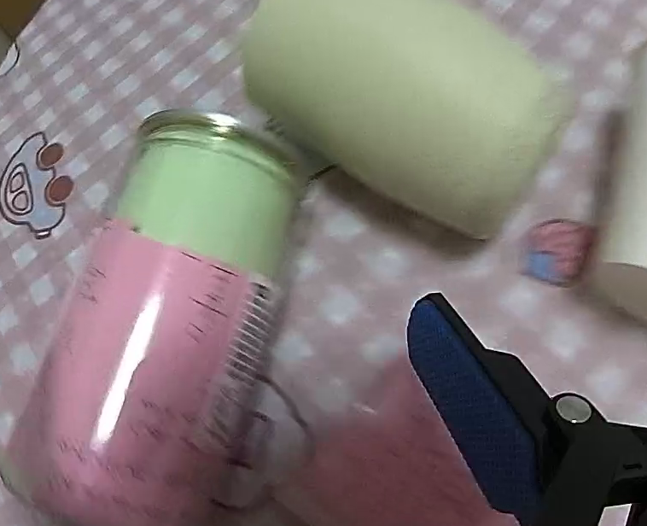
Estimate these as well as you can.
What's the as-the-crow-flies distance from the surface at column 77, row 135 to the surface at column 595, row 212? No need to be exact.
~257 mm
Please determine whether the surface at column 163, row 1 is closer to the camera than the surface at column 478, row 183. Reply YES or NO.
NO
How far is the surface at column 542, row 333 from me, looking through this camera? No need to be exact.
~185 mm
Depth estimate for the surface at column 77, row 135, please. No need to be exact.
~255 mm
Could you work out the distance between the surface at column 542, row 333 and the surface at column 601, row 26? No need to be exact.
~159 mm
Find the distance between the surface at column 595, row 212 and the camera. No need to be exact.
~197 mm
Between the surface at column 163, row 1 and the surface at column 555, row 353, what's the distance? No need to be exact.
~286 mm
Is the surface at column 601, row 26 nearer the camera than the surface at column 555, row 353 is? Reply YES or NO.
NO
